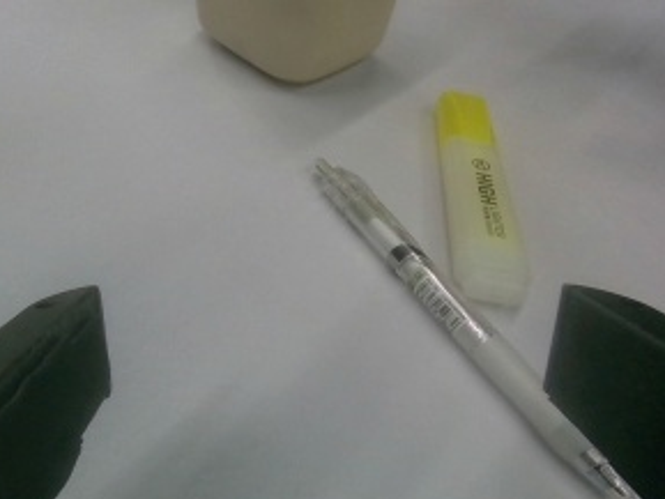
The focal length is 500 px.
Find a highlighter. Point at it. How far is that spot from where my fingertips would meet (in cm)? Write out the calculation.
Where the fingertips would meet: at (321, 309), depth ≈ 11.4 cm
Highlighter: at (491, 270), depth ≈ 16.8 cm
Ahead = object depth - fingertip depth = 16.8 - 11.4 = 5.4 cm
Right of the fingertips ≈ 6.2 cm
Down from the fingertips ≈ -1.0 cm
Total distance = √(ahead² + right² + down²) = √(5.4² + 6.2² + (-1.0)²) = 8.3 cm
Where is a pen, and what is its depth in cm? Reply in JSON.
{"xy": [486, 348], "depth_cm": 15.4}
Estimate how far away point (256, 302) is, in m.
0.16
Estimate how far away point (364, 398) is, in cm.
14.8
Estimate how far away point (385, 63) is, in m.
0.28
